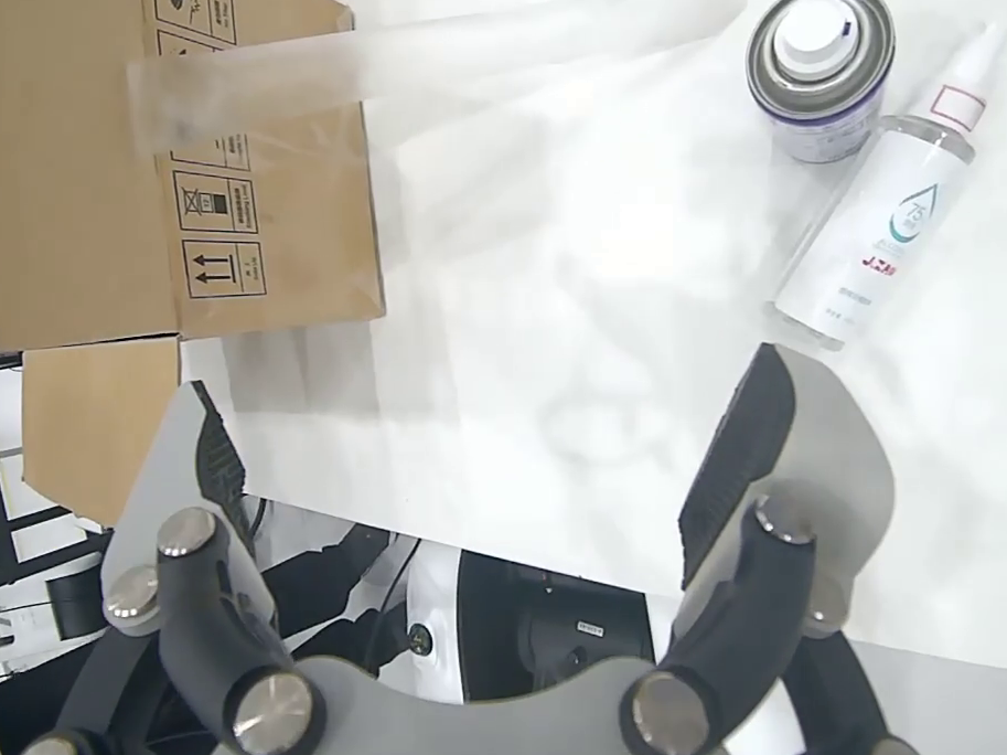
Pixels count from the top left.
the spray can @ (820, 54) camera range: 6.2 in
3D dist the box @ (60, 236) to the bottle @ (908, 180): 13.3 in
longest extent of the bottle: 5.9 in
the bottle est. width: 1.6 in
